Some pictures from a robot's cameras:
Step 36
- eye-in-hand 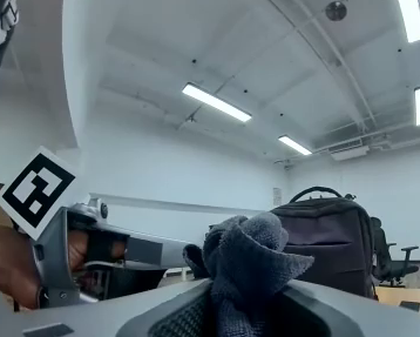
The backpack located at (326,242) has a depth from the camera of 32cm.
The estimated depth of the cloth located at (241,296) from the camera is 8cm.
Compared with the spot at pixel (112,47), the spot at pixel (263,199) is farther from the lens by 260cm.
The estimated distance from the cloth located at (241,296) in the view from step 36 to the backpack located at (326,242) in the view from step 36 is 37cm.
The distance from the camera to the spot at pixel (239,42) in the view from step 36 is 228cm.
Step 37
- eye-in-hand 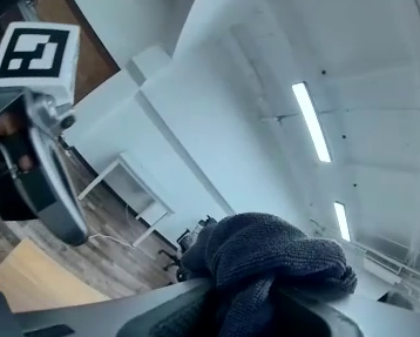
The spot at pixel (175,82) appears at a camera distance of 291cm.
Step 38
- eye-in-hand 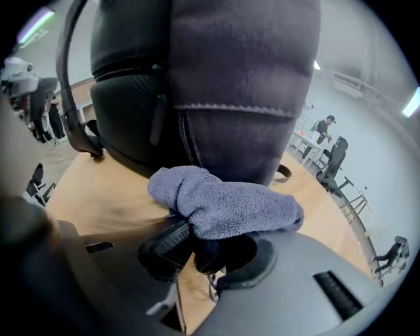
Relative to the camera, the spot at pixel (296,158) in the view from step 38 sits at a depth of 244cm.
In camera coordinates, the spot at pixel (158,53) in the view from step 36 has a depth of 249cm.
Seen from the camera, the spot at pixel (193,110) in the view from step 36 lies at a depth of 365cm.
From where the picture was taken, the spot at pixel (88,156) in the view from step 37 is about 275cm away.
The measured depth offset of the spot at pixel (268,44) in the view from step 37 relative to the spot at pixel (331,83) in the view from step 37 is 39cm.
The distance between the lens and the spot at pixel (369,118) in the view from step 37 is 183cm.
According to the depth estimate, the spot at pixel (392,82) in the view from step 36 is 221cm from the camera.
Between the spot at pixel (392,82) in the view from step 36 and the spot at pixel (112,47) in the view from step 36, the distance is 485cm.
